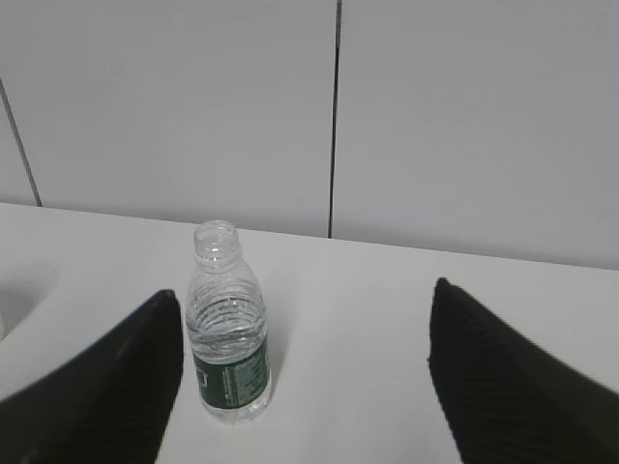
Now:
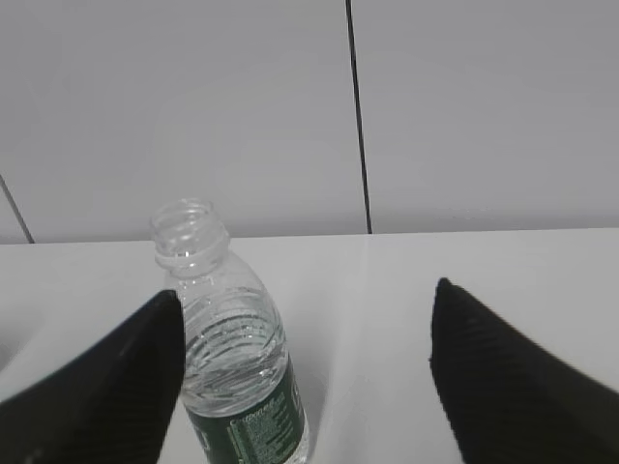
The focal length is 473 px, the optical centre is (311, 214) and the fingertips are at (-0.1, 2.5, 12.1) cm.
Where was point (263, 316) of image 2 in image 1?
[254, 301]
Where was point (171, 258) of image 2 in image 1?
[204, 260]
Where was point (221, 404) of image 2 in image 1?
[219, 355]
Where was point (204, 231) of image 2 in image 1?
[228, 246]
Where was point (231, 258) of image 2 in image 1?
[241, 262]
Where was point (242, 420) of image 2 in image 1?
[233, 368]
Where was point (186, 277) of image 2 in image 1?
[211, 273]
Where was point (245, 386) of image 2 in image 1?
[237, 345]
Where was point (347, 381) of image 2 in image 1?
[305, 350]
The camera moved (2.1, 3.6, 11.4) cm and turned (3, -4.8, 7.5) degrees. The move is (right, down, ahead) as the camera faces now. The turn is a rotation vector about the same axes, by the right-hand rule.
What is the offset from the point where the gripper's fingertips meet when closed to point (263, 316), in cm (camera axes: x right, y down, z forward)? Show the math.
Same point in image 1: (254, 301)
Lens distortion: small
With the camera's turn undone = (254, 301) rotated by (-3, 4.8, -7.5) degrees = (307, 330)
Parallax in x = 307 − 263 = 44 px
Pixels from centre = 307 − 311 = -4 px
Depth = (focal length × move right − pixels from centre × move ahead) / parallax = (473 × 2.1 − (-4) × 11.4) / 44 = (993.3 − (-45.6)) / 44 = 1038.9 / 44 = 23.6 cm
Right of the camera = (x − centre x) × depth / focal length = (263 − 311) × 23.6 / 473 = -2.4 cm
Down from the camera = (y − centre y) × depth / focal length = (316 − 214) × 23.6 / 473 = 5.1 cm
Offset = (right, down, depth) − fingertips = (-2.4, 5.1, 23.6) − (-0.1, 2.5, 12.1) = (-2.3, 2.6, 11.5) cm
Between the fingers? no
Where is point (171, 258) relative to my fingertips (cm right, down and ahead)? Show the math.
Same point in image 1: (204, 260)
Lens distortion: small
With the camera's turn undone = (204, 260) rotated by (-3, 4.8, -7.5) degrees = (253, 295)
Parallax in x = 253 − 171 = 82 px
Pixels from centre = 253 − 311 = -58 px
Depth = (focal length × move right − pixels from centre × move ahead) / parallax = (473 × 2.1 − (-58) × 11.4) / 82 = (993.3 − (-661.2)) / 82 = 1654.5 / 82 = 20.2 cm
Right of the camera = (x − centre x) × depth / focal length = (171 − 311) × 20.2 / 473 = -6.0 cm
Down from the camera = (y − centre y) × depth / focal length = (258 − 214) × 20.2 / 473 = 1.9 cm
Offset = (right, down, depth) − fingertips = (-6.0, 1.9, 20.2) − (-0.1, 2.5, 12.1) = (-5.9, -0.6, 8.1) cm
Between the fingers? no
